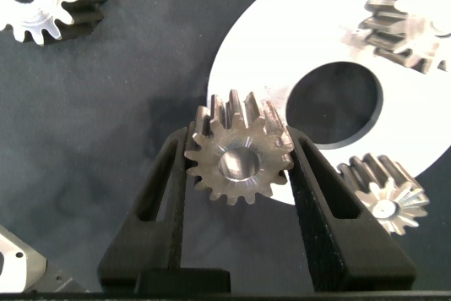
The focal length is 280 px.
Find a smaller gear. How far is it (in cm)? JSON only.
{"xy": [388, 191], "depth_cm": 13.8}
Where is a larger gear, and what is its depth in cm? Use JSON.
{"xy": [238, 133], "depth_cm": 9.8}
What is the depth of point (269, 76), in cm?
14.4
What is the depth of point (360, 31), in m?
0.128
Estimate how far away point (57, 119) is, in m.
0.179
